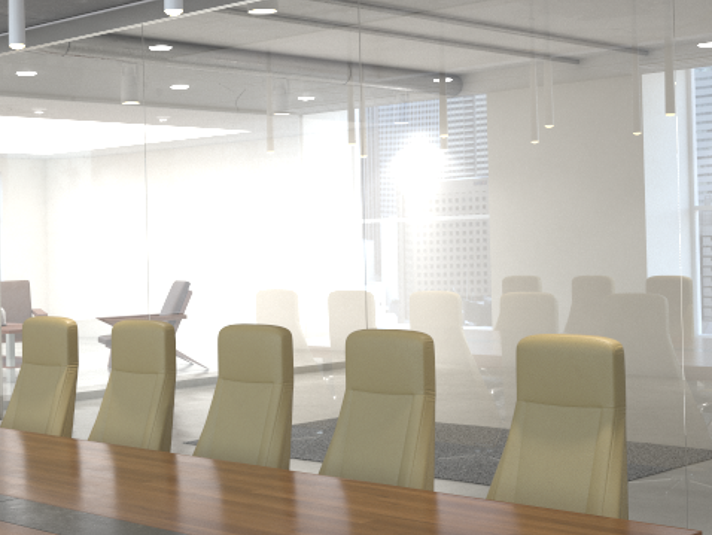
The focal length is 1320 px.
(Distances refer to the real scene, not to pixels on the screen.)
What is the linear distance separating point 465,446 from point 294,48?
8.76ft

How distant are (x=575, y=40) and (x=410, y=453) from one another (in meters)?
2.65

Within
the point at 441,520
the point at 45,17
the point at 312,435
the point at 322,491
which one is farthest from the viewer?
the point at 45,17

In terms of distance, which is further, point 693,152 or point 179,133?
point 179,133

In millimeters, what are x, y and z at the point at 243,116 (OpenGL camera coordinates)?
(-730, 978, -8538)

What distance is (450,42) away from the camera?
7.45 meters

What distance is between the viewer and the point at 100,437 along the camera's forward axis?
6.61m

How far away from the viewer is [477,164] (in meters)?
7.36

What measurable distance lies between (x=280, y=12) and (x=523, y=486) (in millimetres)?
4183

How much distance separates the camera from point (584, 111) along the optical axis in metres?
6.92

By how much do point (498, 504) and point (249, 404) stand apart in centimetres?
183

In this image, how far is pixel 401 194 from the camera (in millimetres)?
7711

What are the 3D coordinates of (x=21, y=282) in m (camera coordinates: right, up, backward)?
(-2.63, -0.12, -10.22)

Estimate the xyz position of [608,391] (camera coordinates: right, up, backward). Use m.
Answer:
(0.91, -0.45, -4.94)

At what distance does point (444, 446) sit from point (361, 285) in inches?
42.4

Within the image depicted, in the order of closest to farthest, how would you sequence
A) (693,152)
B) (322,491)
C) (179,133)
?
(322,491) → (693,152) → (179,133)

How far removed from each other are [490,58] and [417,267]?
1254 millimetres

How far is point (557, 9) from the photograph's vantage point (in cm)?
699

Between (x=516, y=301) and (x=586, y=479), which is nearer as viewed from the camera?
(x=586, y=479)

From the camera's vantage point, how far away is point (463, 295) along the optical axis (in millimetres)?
7444

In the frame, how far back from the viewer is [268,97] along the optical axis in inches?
330

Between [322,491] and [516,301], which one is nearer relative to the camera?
[322,491]

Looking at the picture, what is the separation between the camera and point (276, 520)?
4206 millimetres
